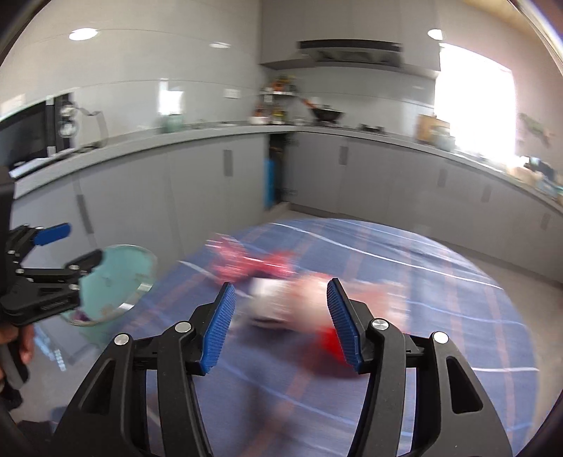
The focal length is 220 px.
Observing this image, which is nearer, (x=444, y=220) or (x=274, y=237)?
(x=274, y=237)

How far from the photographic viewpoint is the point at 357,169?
5.222ft

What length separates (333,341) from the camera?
0.183m

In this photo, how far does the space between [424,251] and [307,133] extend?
1550mm

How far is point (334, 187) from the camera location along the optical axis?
1750 mm

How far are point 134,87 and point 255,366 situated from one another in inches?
60.94

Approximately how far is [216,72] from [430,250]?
1.919m

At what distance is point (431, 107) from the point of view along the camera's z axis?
1.441 meters

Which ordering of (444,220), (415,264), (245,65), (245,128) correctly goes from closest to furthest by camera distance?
(415,264)
(245,128)
(444,220)
(245,65)

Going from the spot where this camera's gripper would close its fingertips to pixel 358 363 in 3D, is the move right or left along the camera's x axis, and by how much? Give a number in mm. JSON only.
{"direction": "right", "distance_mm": 27}

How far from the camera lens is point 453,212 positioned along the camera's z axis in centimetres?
129.5

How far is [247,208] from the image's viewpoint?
1436 mm

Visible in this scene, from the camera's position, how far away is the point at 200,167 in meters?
0.977

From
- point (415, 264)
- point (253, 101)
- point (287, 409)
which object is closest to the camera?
point (287, 409)

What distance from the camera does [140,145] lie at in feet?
2.102

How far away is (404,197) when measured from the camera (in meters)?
1.486

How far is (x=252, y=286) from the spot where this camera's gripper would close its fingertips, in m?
0.164

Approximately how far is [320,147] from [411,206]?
2.878ft

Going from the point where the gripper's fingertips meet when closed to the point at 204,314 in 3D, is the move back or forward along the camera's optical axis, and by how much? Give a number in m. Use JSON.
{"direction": "back", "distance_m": 0.043}

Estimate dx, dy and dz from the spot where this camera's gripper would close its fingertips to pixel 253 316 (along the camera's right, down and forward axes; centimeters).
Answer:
(-2.8, 5.8, 9.6)

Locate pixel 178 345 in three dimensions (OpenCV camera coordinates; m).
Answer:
(-0.036, 0.041, 0.064)

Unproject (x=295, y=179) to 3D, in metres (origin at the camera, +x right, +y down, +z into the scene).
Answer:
(0.152, -0.456, 1.894)

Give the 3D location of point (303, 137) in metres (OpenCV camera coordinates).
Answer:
(0.210, -0.775, 1.692)

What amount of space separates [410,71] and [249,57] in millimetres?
1560

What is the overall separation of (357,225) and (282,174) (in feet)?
5.173

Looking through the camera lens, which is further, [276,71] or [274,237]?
[276,71]

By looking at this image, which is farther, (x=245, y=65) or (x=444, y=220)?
(x=245, y=65)
